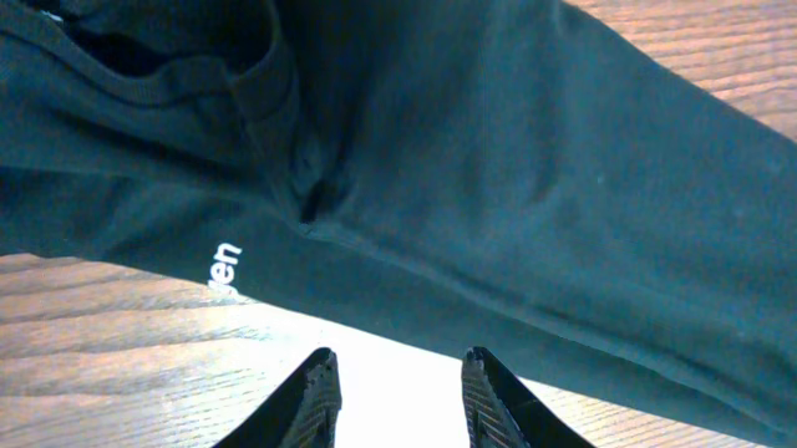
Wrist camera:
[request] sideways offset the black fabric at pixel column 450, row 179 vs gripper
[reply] 0.022 meters to the right, more or less.
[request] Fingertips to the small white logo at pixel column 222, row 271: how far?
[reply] I estimate 0.104 meters.
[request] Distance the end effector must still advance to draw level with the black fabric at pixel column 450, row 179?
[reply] I'd say 0.100 meters.
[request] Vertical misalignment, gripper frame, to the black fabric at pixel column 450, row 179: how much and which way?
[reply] Move 0.011 meters up.
